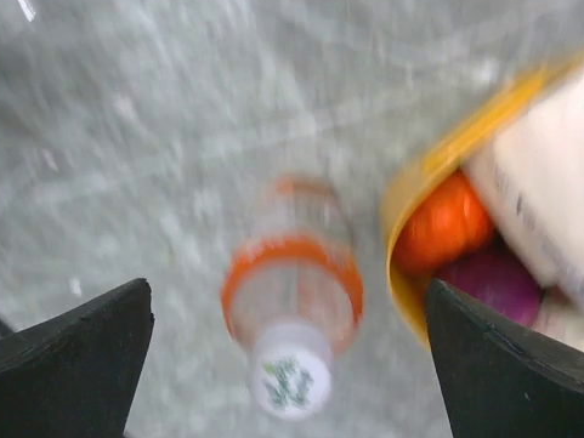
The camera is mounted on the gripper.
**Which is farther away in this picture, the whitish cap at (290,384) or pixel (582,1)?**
Pixel (582,1).

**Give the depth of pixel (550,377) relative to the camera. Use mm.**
72 millimeters.

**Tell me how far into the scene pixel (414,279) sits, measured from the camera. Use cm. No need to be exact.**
32 centimeters.

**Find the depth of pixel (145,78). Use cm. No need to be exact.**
35 centimeters.

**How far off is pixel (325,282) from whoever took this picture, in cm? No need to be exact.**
20 centimeters.

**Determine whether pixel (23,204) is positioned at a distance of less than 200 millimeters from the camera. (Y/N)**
N.

